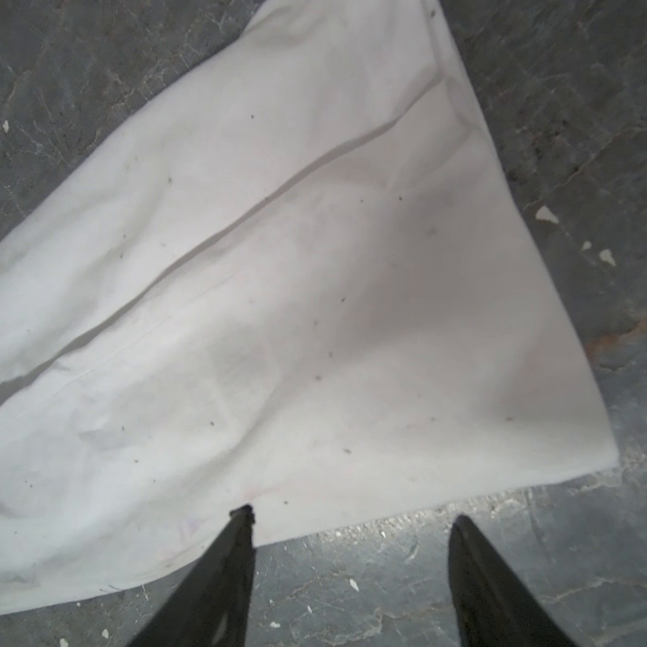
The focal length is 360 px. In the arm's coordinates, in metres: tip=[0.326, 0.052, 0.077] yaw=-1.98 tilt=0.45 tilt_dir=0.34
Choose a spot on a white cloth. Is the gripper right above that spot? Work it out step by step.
White cloth: at (275, 327)
Going straight down, the gripper lands at: (411, 426)
Error right in the image ≈ -0.058 m
Error up in the image ≈ 0.040 m
Image right, in the arm's axes = (cos(yaw), sin(yaw)) = (cos(-1.98), sin(-1.98)) = (-0.398, -0.917)
Image up, in the arm's axes = (-sin(yaw), cos(yaw)) = (0.917, -0.398)
Move = error right × image right + error up × image up = -0.058 × (-0.398, -0.917) + 0.040 × (0.917, -0.398) = (0.060, 0.037) m
Goal = tip + move = (0.326, 0.052) + (0.060, 0.037) = (0.386, 0.089) m
Distance to move = √(0.060² + 0.037²) = 0.070 m
Lined up (within 0.02 m)? 0.070 ≥ 0.02, so no
